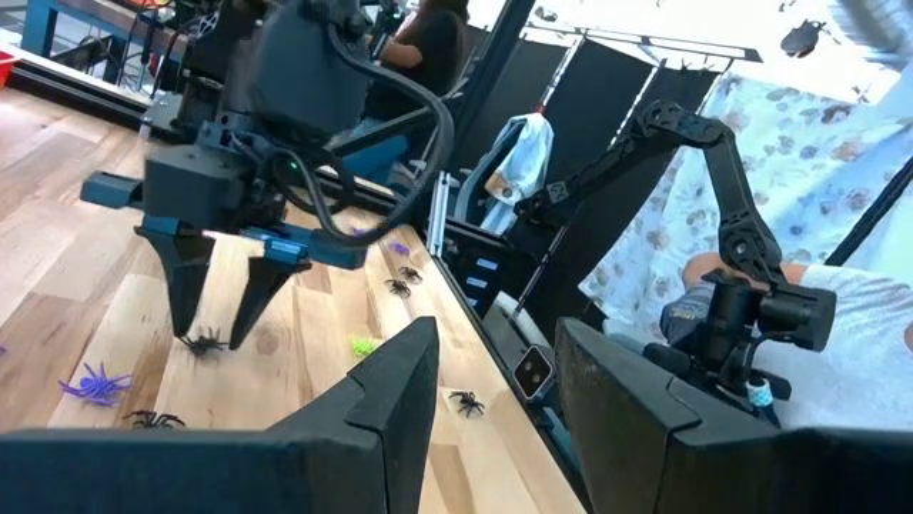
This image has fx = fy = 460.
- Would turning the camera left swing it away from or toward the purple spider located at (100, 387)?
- Toward.
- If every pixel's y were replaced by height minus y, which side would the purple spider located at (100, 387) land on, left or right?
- Left.
